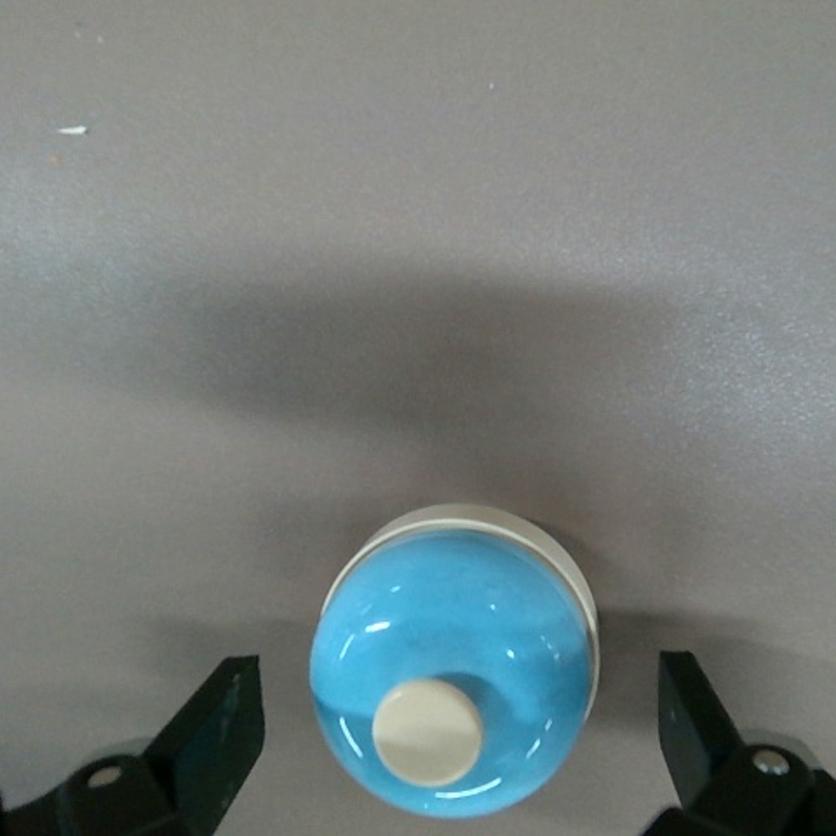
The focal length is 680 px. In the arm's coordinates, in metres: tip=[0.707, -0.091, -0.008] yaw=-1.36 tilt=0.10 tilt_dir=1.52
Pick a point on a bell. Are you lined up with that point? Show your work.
Bell: at (455, 666)
Where the gripper would land: (459, 666)
Offset right in the picture ~ 0.005 m
Offset up in the picture ~ 0.019 m
Picture right, in the arm's axes = (cos(yaw), sin(yaw)) = (cos(-1.36), sin(-1.36)) = (0.209, -0.978)
Picture up, in the arm's axes = (-sin(yaw), cos(yaw)) = (0.978, 0.209)
Move = offset right * picture right + offset up * picture up = 0.005 * (0.209, -0.978) + 0.019 * (0.978, 0.209) = (0.020, -0.001) m
Target = tip + move = (0.707, -0.091) + (0.020, -0.001) = (0.727, -0.092) m
Length of the move = sqrt(0.020**2 + (-0.001)**2) = 0.02002 m
Lined up (within 0.02 m)? 0.02002 >= 0.02, so no
